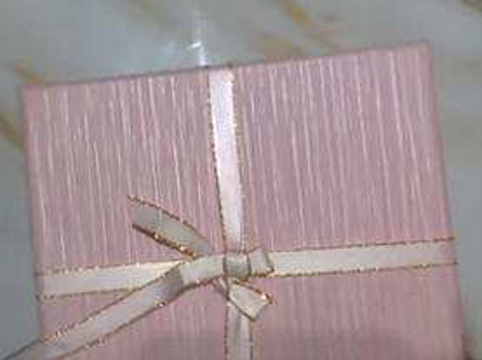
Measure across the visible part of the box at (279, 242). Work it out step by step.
Real size ≈ 14.7 cm
Opposite edges: (37, 270), (449, 224)
Size in the image = √((449 - 37)² + (270 - 224)²) = 415 px
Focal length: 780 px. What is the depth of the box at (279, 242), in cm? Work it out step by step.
Depth = focal length · real size / size in the image = 780 · 14.7 / 415 = 27.6 cm
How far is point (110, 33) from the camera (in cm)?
36.1
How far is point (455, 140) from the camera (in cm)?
35.6
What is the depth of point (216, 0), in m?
0.36
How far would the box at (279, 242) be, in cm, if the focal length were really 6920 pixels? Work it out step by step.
Depth = focal length · real size / size in the image = 6920 · 14.7 / 415 = 245.1 cm
